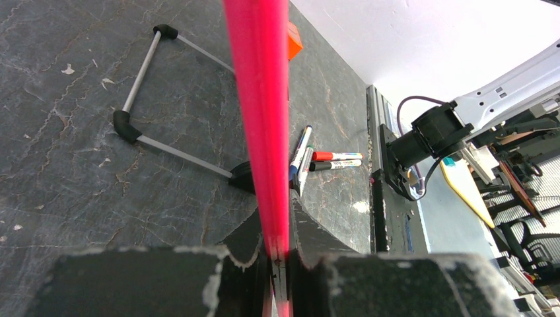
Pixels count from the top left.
please estimate depth for the spot at pixel column 512, row 98
Report lengths in cm.
Answer:
Somewhere near 44.3 cm.
Please report the distance between the lens and the spot at pixel column 337, row 109. Report lengths in cm.
Answer:
Close to 52.9 cm.
Say the depth of the spot at pixel column 417, row 134. Report lengths in cm.
Answer:
Close to 53.7 cm.
In the actual world, the spot at pixel column 337, row 109 is how far from the spot at pixel column 528, row 258, in cm?
Answer:
I get 317.1 cm.
the depth at the spot at pixel column 57, row 115, in cm?
Answer:
Maybe 18.3 cm.
What is the true 3D distance from the spot at pixel column 57, row 115 to the spot at pixel column 512, row 98, in cm?
Answer:
Just about 57.0 cm.
The spot at pixel column 524, row 225 closer than 700 cm to the lens? (yes/no)
Answer:
yes
